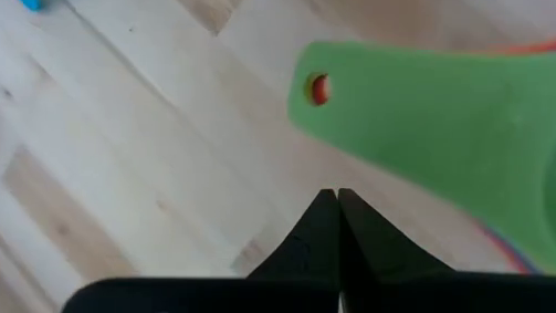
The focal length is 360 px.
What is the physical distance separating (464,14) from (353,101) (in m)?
0.072

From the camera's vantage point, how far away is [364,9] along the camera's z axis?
0.149 metres

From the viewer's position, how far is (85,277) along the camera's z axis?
23.9 centimetres

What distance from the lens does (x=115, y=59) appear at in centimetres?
20.2

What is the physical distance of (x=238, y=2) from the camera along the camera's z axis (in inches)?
6.68

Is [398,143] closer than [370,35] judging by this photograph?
Yes

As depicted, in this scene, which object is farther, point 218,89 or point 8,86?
point 8,86

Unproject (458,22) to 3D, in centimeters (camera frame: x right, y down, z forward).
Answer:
(7.2, -5.3, 13.7)

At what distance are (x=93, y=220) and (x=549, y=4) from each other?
0.257 m

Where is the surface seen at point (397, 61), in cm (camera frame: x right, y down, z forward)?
(3.3, -2.6, 9.7)

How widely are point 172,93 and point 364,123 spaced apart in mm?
121

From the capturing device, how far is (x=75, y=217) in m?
0.233

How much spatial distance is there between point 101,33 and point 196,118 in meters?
0.076

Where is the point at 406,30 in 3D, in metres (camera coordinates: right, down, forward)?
(0.053, -0.052, 0.145)

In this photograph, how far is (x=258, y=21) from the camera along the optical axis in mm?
168

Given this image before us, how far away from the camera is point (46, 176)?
0.776 feet

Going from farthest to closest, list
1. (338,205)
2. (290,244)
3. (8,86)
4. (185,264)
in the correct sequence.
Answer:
(8,86)
(185,264)
(338,205)
(290,244)

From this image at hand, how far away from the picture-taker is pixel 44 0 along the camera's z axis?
0.699 feet

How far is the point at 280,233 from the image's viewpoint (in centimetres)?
18.2

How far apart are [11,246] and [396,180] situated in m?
0.265

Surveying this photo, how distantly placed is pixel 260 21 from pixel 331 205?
10.9cm

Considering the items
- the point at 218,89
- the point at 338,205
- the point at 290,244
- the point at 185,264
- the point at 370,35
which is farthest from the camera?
the point at 185,264

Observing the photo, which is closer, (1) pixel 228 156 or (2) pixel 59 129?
(1) pixel 228 156
